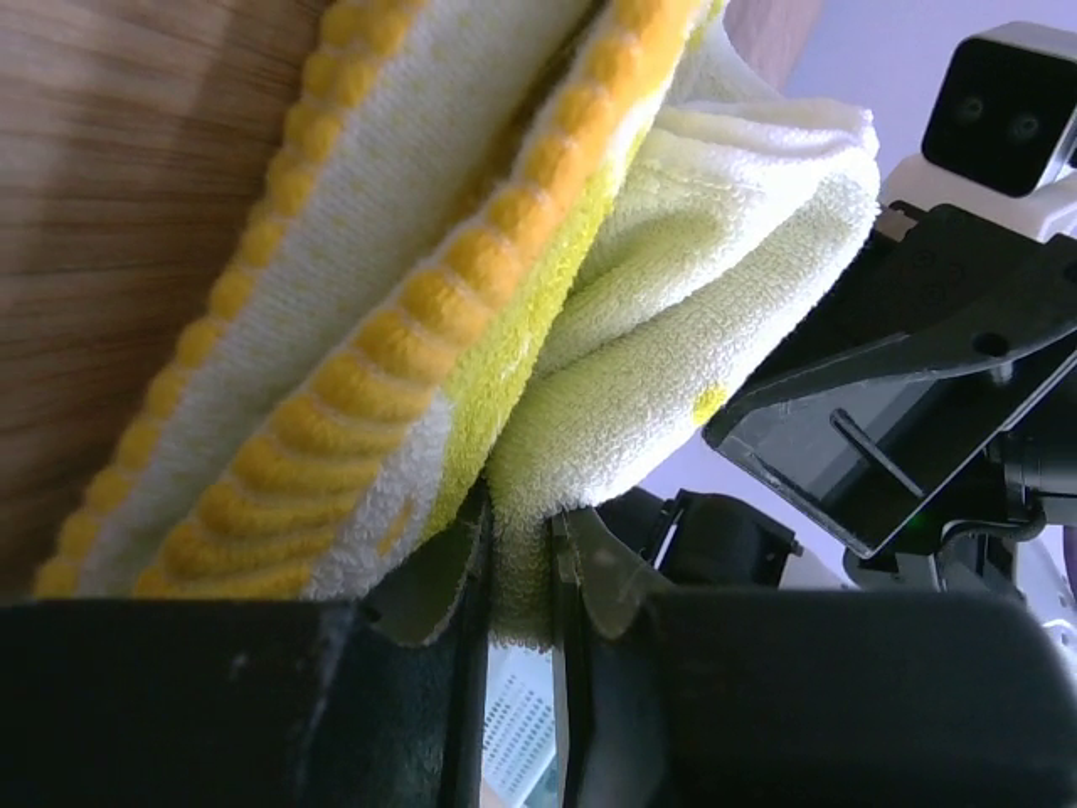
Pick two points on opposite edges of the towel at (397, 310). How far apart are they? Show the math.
Real size ≈ 4.8 cm
Edge pixels: (245, 232), (528, 377)
Size in the image = √((528 − 245)² + (377 − 232)²) = 318 px
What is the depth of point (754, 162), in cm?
11.7
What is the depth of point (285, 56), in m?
0.080
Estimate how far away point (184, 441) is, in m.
0.084
